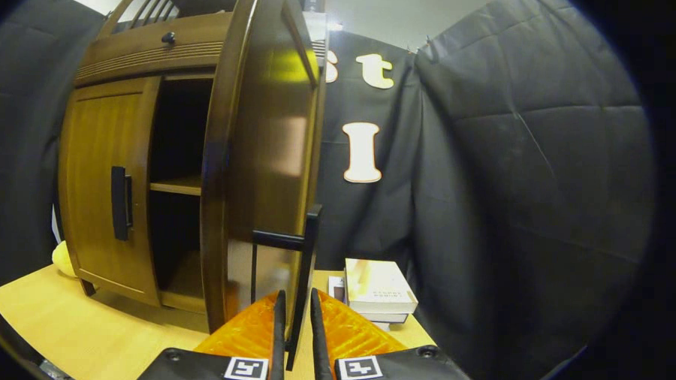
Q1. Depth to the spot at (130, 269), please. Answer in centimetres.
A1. Approximately 31.5 centimetres.

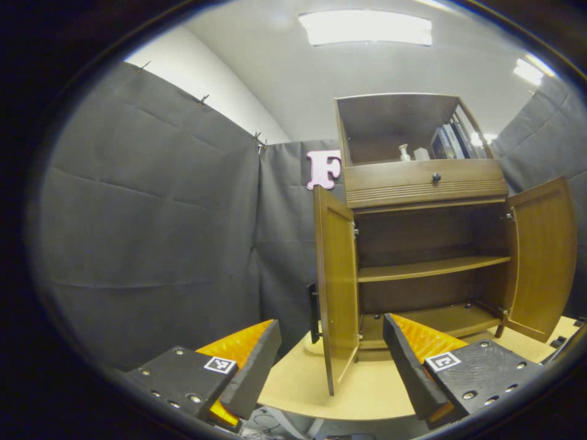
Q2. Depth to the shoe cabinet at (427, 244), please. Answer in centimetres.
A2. Approximately 72.1 centimetres.

